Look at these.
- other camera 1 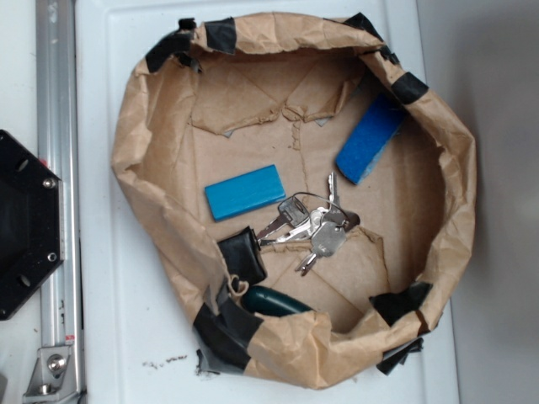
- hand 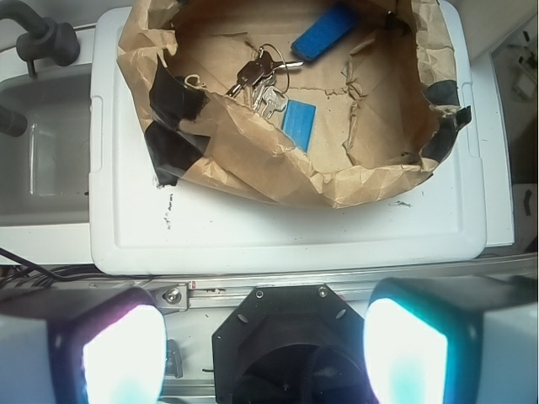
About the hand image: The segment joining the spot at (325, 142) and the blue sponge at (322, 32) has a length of 117mm.
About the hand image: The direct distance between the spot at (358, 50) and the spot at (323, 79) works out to 50mm.
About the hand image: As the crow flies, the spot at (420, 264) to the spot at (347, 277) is 81mm.
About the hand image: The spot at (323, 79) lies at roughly 286mm from the camera.
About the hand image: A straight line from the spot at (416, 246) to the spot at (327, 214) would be 101mm long.
